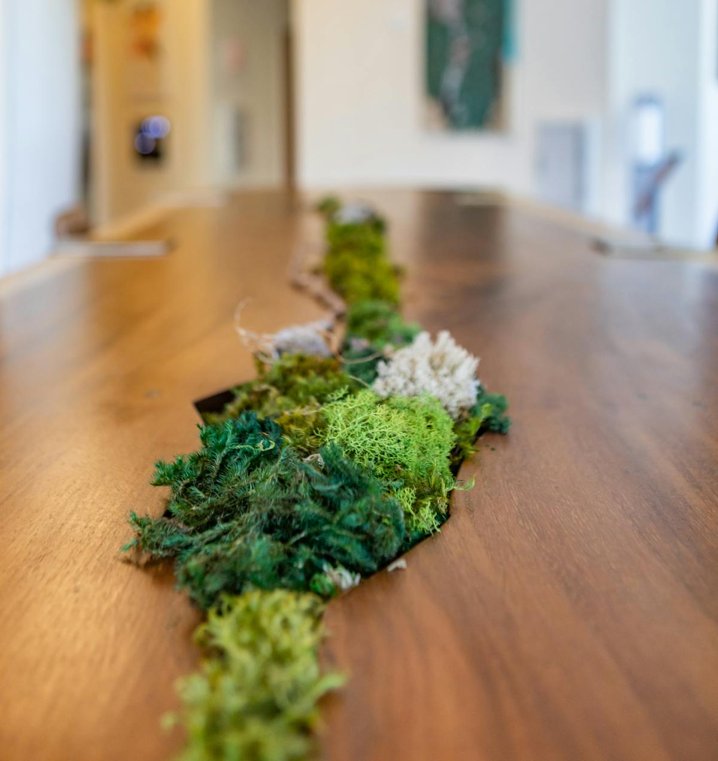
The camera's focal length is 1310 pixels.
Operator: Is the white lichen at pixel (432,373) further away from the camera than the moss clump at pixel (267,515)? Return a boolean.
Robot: True
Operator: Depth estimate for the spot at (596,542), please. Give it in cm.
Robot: Around 65.2 centimetres
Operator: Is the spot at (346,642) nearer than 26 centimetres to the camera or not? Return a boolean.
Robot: False
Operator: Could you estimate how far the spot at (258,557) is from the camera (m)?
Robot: Around 0.592 metres
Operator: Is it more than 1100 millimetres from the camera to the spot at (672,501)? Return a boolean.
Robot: False
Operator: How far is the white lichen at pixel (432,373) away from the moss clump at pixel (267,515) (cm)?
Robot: Around 18.9 centimetres
